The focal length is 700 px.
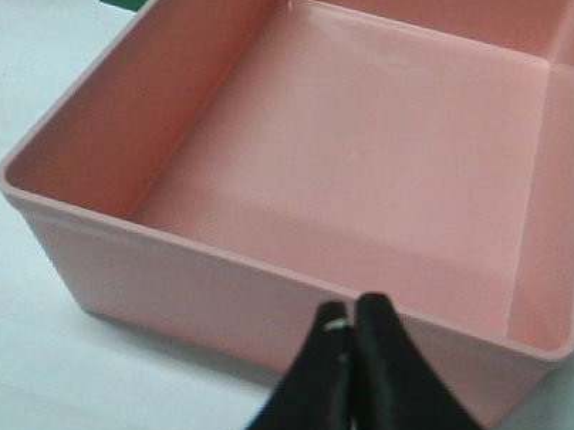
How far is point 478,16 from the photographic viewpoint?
49.9 centimetres

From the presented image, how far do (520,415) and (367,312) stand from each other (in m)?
0.269

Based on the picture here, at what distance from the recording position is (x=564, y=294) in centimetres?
27.7

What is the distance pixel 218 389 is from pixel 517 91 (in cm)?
29.4

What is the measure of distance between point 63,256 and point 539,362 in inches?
8.12

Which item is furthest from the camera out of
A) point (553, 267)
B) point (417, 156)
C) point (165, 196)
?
point (417, 156)

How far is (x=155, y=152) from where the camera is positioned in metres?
0.412

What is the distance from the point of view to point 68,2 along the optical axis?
0.528m

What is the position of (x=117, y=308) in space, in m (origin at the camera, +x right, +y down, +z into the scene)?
(-0.081, 0.045, 0.353)

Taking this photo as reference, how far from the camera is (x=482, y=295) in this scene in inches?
14.88

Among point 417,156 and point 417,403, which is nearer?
point 417,403

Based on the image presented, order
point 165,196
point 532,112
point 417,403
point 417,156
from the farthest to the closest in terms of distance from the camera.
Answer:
point 532,112
point 417,156
point 165,196
point 417,403

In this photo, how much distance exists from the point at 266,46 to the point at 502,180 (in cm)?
19.5

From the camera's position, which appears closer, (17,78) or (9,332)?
(9,332)

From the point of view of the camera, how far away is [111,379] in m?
0.350

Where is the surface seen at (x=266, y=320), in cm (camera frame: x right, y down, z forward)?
(-0.8, 4.5, 30.6)

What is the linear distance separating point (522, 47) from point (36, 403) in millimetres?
395

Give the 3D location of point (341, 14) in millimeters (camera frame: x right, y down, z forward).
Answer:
(42, -155, 530)

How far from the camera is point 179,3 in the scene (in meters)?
0.391

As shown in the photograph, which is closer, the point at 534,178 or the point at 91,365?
the point at 91,365

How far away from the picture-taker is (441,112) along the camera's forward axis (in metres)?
0.466

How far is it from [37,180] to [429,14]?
0.320 metres

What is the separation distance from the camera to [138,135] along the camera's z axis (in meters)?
0.389
